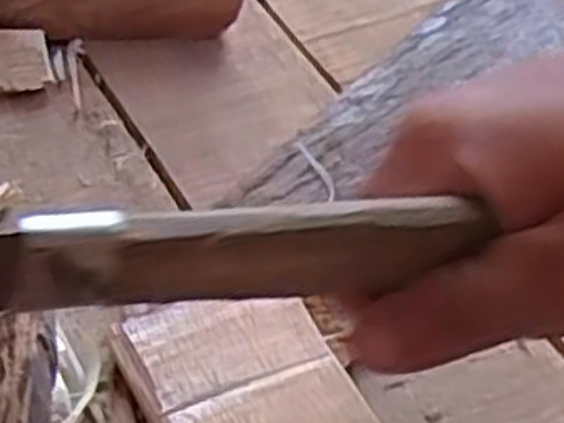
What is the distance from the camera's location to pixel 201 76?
42.5 cm

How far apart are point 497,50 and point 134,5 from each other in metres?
0.150

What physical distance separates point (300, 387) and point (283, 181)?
0.089 m

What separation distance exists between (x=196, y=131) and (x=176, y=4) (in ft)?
0.187

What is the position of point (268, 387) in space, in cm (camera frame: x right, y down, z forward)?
(-0.4, 5.1, 30.9)

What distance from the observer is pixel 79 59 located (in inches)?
16.20

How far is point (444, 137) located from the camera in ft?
0.747

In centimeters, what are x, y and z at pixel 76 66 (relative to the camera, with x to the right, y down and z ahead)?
(-8.2, -5.9, 41.0)

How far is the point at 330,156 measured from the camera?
1.277ft

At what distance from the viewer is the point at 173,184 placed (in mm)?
381

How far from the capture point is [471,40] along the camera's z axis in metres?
0.445

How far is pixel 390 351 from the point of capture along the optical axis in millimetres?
236

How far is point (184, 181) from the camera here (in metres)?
0.382

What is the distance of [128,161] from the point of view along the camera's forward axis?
38.5 centimetres

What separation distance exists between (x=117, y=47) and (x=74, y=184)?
0.258 ft

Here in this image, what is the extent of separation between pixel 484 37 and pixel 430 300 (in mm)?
242

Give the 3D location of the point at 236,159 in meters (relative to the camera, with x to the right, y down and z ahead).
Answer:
(-0.017, -0.020, 0.394)
